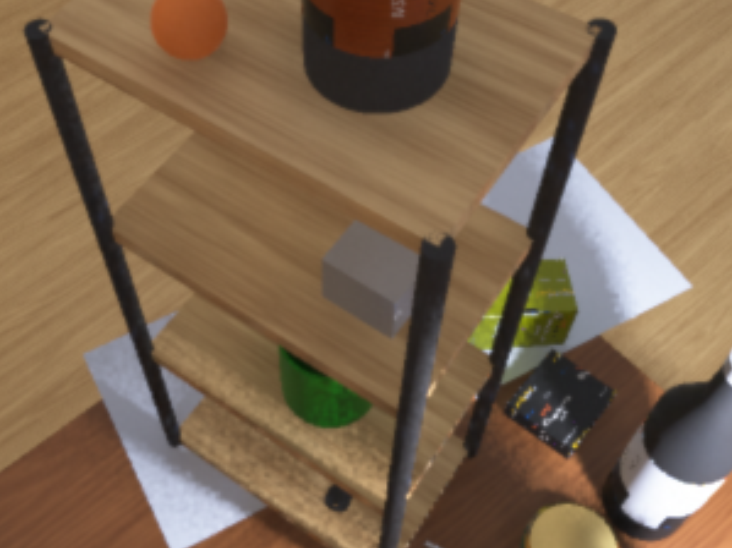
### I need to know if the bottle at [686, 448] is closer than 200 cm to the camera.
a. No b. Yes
b

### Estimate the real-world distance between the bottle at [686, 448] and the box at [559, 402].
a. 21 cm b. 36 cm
a

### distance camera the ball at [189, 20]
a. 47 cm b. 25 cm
a

